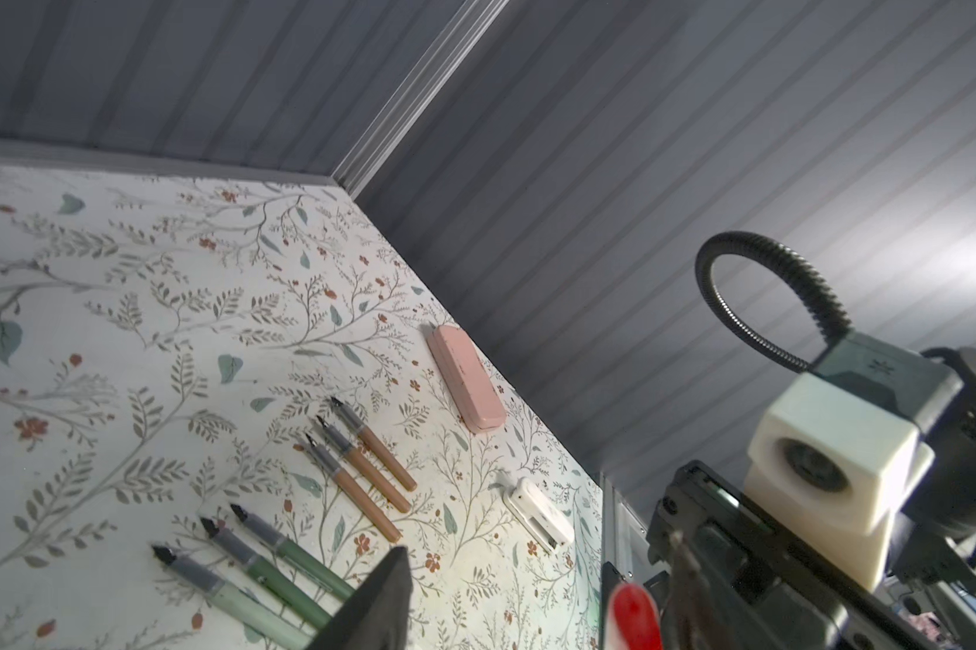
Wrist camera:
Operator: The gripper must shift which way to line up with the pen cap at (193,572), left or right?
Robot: left
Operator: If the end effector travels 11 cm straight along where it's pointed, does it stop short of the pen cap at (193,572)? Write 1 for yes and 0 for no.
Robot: 0
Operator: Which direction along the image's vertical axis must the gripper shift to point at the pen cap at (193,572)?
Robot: down
